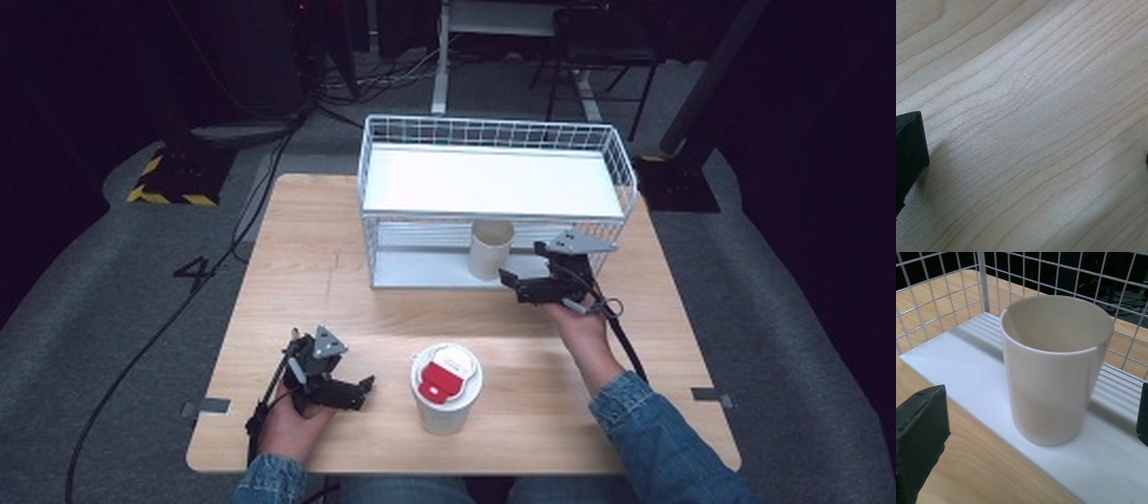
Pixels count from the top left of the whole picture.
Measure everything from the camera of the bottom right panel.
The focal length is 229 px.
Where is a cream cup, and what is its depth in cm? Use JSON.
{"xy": [1056, 371], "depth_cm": 12.7}
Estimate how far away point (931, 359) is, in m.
0.28
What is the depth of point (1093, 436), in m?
0.20
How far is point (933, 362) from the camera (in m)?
0.28
